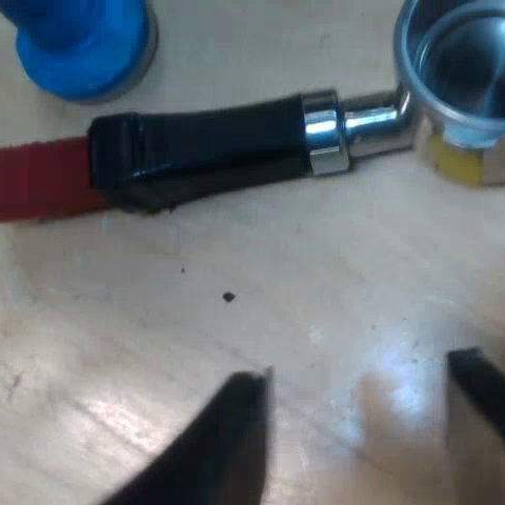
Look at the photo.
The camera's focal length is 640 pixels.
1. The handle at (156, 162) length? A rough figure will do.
~67 mm
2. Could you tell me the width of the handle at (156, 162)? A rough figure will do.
~28 mm
